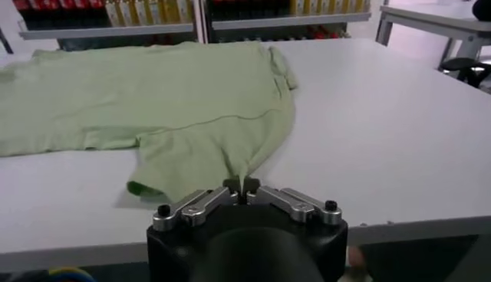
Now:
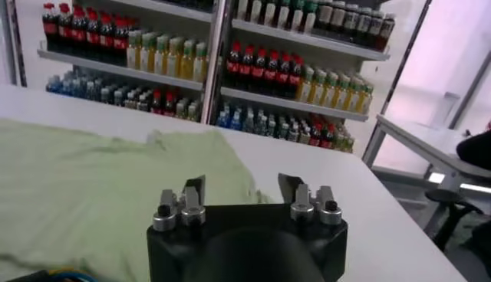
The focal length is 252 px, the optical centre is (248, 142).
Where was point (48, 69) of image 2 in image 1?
hidden
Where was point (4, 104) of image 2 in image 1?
[15, 68]
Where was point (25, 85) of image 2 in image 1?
hidden
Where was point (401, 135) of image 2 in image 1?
[410, 18]
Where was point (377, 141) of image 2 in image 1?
[385, 35]
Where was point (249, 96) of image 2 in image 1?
[243, 23]
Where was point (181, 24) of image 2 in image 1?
out of view
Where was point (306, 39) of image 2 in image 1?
out of view
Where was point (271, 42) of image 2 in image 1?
out of view
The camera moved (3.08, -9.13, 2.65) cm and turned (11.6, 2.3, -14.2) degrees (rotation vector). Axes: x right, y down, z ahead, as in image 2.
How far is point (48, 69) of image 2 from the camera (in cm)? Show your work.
Same point in image 1: hidden, so can't triangulate
Estimated depth ≈ 151.1 cm
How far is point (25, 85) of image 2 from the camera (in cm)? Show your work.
Same point in image 1: hidden, so can't triangulate
Estimated depth ≈ 130.2 cm
